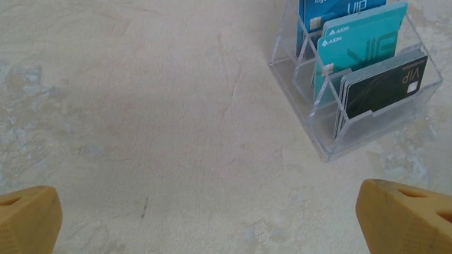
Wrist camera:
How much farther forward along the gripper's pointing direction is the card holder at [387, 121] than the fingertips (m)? 0.140 m forward.
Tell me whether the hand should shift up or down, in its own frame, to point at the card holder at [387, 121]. Move down.
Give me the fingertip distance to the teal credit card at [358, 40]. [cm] My estimate: 19.2 cm.
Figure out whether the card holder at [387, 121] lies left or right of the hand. right
